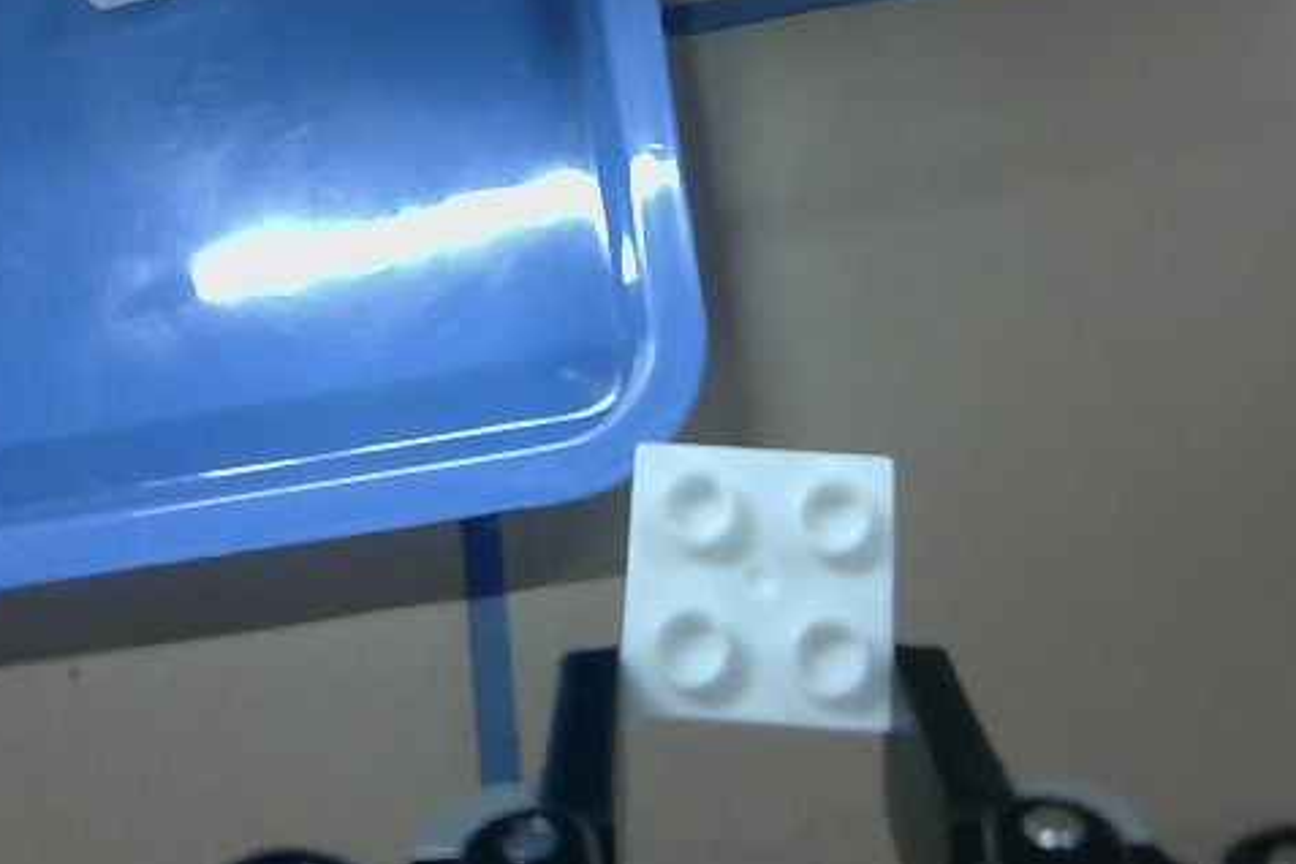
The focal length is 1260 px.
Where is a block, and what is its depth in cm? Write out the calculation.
Position in the image: (759, 574)
Opposite edges: (753, 721), (768, 453)
Size in pixels = √((768 − 753)² + (721 − 453)²) = 268 px
Real size ≈ 3.1 cm
Depth = focal length × real size / size in pixels = 1260 × 3.1 / 268 = 14.6 cm
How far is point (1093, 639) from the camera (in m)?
0.282
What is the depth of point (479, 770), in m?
0.296
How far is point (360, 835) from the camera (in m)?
0.296
